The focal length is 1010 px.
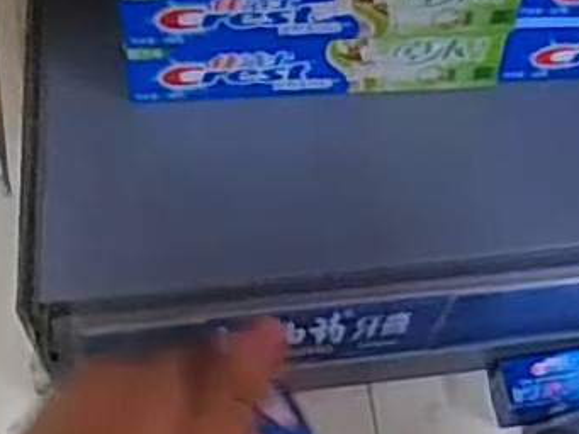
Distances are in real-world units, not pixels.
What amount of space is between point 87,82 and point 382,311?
216mm

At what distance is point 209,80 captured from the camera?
572 mm

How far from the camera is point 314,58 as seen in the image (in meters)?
0.563

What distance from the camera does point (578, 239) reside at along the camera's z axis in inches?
25.22

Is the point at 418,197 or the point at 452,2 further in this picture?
the point at 418,197

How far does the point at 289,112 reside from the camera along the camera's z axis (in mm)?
620

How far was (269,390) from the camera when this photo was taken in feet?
1.201

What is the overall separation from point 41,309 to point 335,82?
8.03 inches

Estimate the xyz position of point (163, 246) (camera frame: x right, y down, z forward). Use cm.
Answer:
(-7.0, 1.6, 57.3)

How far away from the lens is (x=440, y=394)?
0.684 metres

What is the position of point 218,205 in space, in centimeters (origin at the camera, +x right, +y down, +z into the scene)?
(-4.1, -0.7, 59.2)

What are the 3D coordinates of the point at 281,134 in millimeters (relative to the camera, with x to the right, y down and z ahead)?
(-5, -50, 614)

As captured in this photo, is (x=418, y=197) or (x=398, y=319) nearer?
(x=398, y=319)

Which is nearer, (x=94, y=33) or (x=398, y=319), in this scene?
(x=398, y=319)

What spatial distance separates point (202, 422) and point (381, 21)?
0.865 ft

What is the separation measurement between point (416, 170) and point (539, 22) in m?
0.119

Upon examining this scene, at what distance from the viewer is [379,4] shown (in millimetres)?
528

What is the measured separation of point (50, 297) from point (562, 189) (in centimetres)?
32.4

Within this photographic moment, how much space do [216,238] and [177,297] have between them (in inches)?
2.05

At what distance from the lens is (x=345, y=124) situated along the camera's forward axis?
24.59 inches

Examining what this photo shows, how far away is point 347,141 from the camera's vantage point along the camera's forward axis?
24.48 inches
